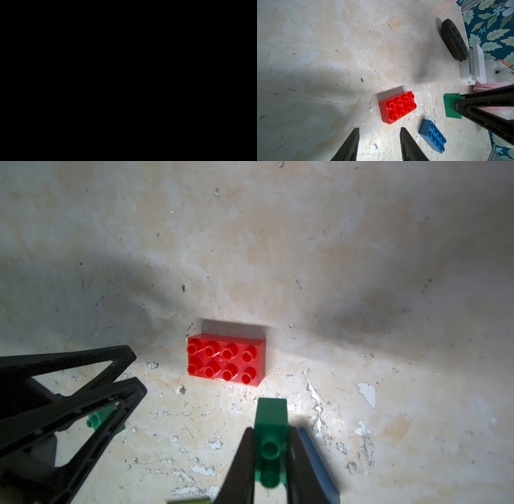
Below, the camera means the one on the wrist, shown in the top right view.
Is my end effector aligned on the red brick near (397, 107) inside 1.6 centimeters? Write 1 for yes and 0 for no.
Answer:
0
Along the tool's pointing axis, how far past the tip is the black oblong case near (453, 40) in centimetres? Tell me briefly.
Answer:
Approximately 26.4 centimeters.
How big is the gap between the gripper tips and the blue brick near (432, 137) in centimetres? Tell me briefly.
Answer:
My estimate: 13.4 centimeters.
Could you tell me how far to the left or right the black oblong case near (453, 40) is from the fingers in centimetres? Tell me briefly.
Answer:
That's 24.6 centimeters right.
